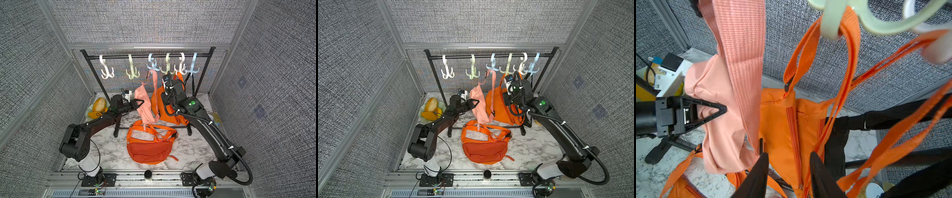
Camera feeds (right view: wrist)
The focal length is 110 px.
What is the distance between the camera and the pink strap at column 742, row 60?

~0.099 m.

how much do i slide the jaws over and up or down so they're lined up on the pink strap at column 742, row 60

0.044 m left, 0.071 m up.

